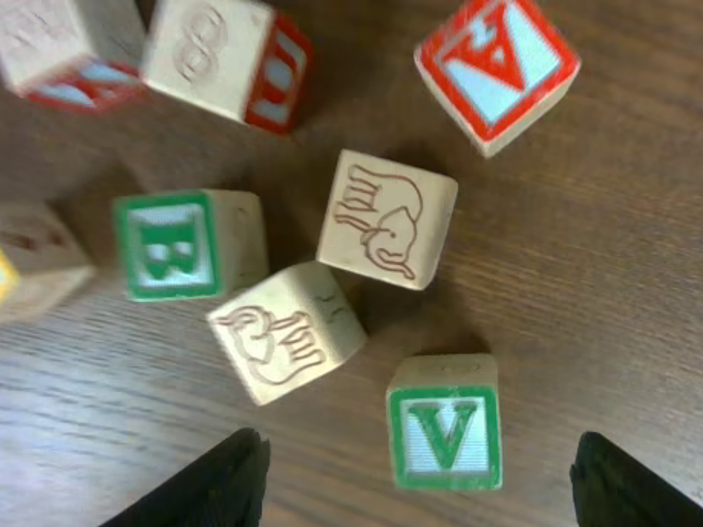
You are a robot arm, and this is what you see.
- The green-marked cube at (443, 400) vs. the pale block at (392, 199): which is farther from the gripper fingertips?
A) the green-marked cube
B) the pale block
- B)
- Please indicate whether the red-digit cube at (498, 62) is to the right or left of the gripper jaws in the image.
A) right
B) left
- A)
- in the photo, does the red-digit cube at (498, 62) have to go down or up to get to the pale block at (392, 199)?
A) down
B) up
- A)
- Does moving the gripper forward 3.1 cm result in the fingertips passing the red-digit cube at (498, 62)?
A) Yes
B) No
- B)
